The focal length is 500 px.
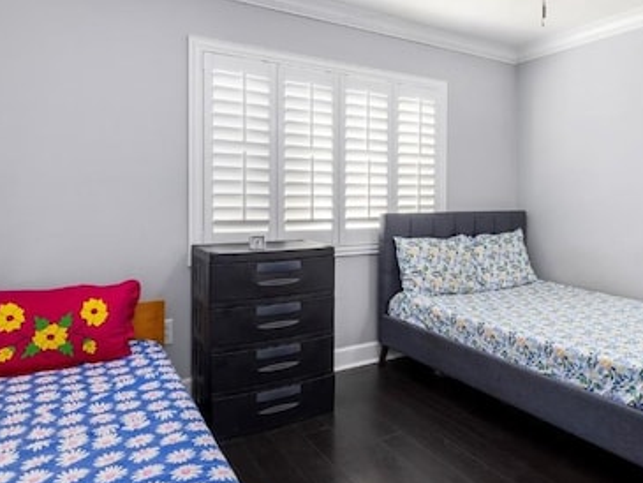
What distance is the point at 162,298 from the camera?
2935mm

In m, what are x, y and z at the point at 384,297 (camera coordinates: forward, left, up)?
(3.53, -0.47, -0.38)

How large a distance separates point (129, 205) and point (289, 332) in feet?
3.59

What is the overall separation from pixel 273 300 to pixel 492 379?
4.02 feet

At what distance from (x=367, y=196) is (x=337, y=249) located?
436 millimetres

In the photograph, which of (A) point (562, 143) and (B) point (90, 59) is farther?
(A) point (562, 143)

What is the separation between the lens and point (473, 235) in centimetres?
379

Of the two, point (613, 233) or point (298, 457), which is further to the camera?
point (613, 233)

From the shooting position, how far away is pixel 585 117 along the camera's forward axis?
3.51 m

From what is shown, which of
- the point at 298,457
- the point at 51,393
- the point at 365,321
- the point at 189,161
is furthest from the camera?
the point at 365,321

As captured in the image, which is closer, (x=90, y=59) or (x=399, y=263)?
(x=90, y=59)

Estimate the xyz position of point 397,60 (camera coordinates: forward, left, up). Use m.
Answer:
(3.53, -0.57, 1.33)

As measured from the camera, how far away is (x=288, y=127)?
316 centimetres

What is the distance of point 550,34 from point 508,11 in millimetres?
694

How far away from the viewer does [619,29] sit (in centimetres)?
317

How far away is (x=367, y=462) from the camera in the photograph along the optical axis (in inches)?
92.1

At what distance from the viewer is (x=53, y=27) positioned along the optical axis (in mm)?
2608

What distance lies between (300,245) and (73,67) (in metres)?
1.47

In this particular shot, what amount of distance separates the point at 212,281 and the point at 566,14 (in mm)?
2900

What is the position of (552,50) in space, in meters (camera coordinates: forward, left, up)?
(3.71, -1.87, 1.55)

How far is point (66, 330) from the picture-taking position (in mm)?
2351

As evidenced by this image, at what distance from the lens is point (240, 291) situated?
262cm

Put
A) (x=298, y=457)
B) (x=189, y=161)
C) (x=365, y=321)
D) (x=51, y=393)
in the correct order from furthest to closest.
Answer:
(x=365, y=321)
(x=189, y=161)
(x=298, y=457)
(x=51, y=393)
